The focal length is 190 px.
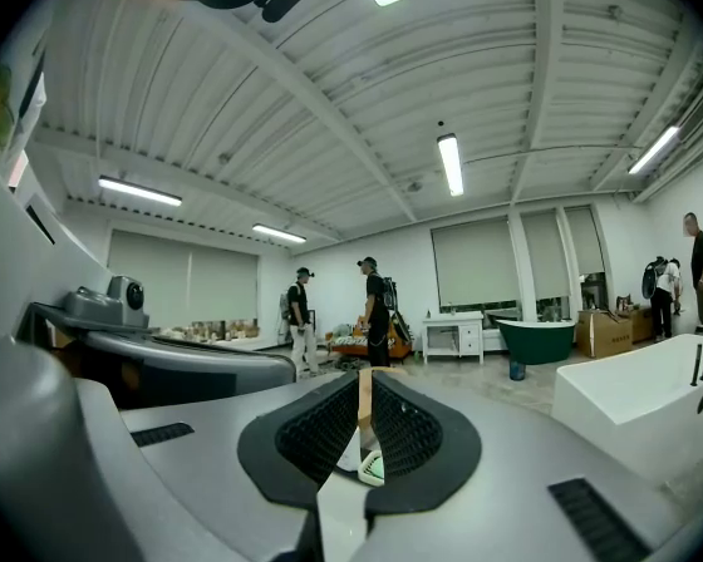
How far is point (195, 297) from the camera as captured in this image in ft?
11.726

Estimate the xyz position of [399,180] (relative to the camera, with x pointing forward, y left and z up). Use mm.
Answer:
(2585, -709, 1510)

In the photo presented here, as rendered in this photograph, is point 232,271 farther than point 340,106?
Yes

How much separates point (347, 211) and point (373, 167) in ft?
5.052

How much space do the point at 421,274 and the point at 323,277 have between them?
8.115 feet

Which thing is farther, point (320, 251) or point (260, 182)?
point (320, 251)

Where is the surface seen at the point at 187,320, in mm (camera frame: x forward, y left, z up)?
(3391, 3554, -849)

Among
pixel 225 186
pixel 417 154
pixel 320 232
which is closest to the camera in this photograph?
pixel 417 154

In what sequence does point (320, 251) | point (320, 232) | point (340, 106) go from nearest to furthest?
point (340, 106) → point (320, 232) → point (320, 251)

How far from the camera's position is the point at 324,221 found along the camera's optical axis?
3.910m

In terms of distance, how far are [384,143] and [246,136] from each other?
1.514 meters

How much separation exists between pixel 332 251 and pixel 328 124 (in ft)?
11.636

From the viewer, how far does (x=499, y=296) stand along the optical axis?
9.849 feet

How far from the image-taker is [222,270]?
13.572ft

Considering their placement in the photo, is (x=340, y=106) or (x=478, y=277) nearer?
(x=340, y=106)

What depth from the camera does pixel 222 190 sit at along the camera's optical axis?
2.288 meters

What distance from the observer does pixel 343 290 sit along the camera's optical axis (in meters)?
4.615

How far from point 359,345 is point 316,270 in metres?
2.414

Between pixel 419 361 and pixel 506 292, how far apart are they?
6.835 feet

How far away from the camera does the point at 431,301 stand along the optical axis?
361.8cm

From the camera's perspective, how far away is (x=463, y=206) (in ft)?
10.088

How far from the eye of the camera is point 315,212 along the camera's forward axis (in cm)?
348.5

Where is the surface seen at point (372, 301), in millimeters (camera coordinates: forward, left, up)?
(2277, -250, -252)
